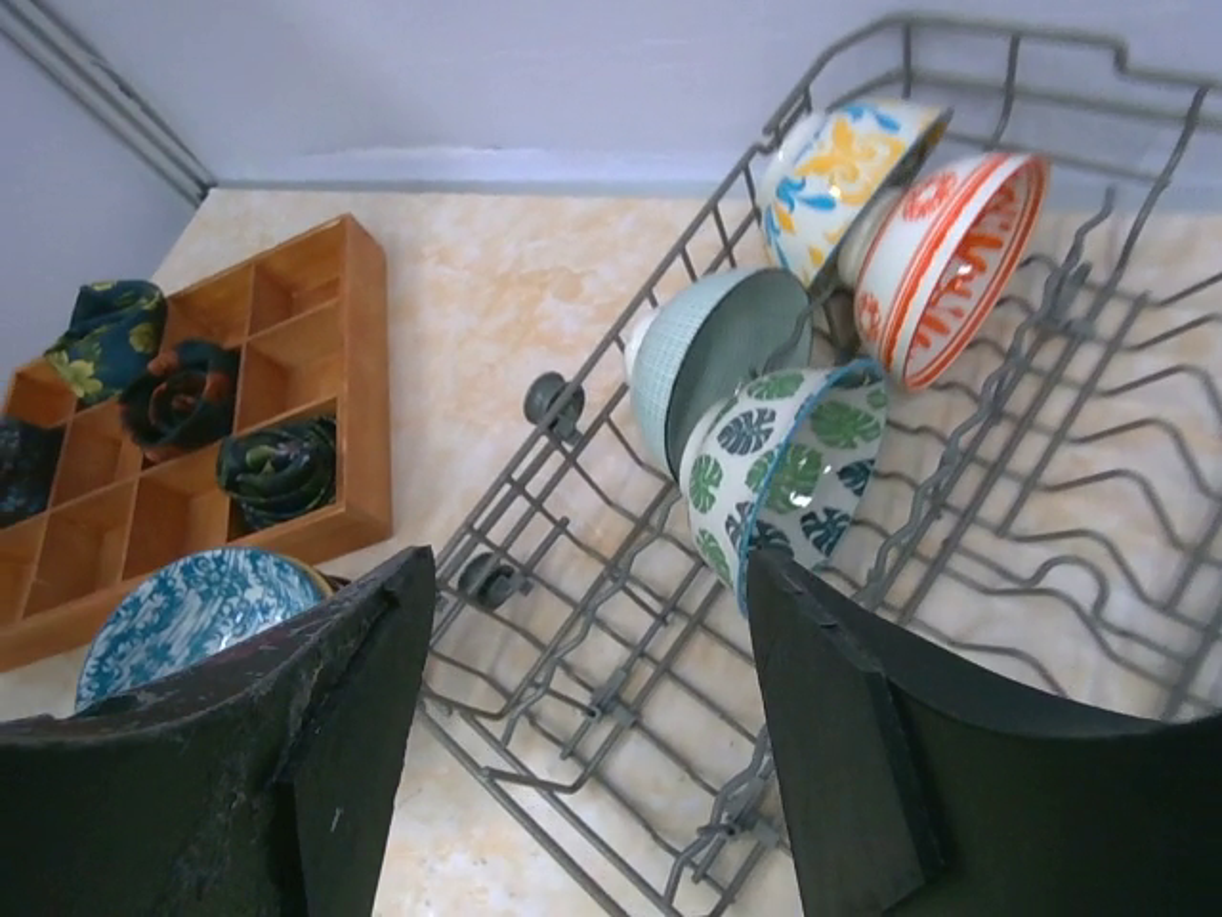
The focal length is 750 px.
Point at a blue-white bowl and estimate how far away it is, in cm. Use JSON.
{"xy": [210, 600], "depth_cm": 37.6}
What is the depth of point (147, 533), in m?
0.505
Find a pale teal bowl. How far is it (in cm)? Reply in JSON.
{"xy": [694, 348], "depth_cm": 32.7}
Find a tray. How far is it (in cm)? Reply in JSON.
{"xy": [69, 564], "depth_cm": 53.3}
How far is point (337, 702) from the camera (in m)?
0.094
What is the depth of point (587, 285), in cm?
51.3
